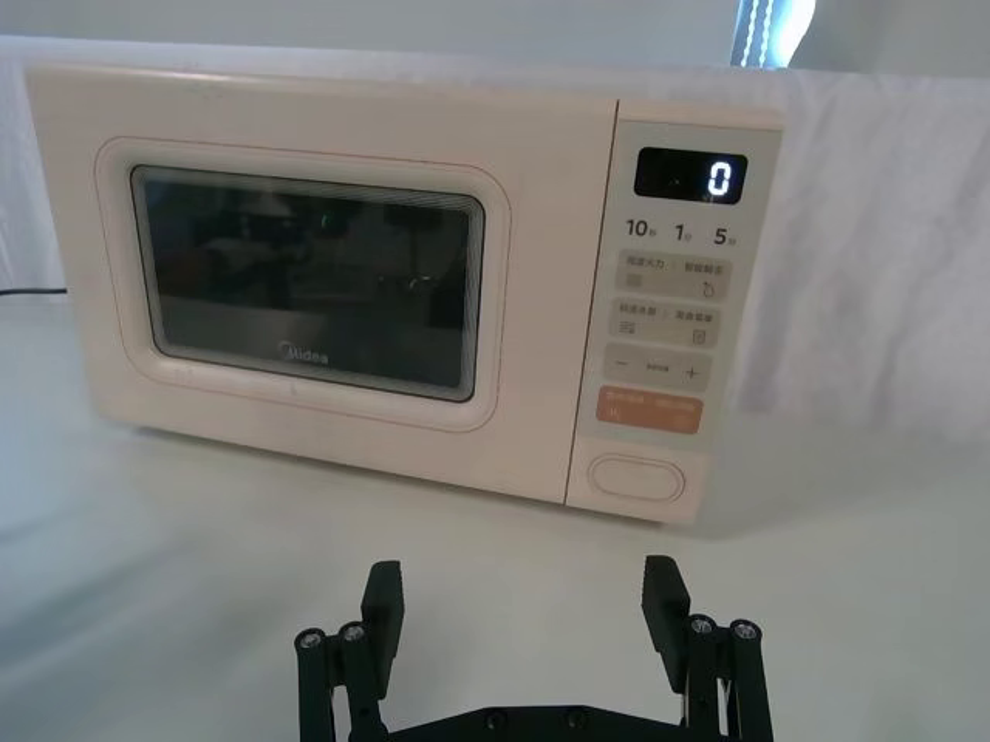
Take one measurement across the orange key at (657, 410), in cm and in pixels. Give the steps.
Actual size: about 5.8 cm
Opposite edges: (597, 402), (700, 417)
Size in pixels = sqrt((700 - 597)^2 + (417 - 402)^2) = 104 px
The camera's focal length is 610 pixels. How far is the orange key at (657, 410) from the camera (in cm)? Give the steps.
Distance from the camera = focal length * actual size / size in pixels = 610 * 5.8 / 104 = 34.0 cm
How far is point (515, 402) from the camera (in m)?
0.368
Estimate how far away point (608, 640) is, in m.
0.305
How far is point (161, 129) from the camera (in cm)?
34.6
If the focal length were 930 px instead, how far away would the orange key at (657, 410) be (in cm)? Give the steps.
Distance from the camera = focal length * actual size / size in pixels = 930 * 5.8 / 104 = 51.9 cm
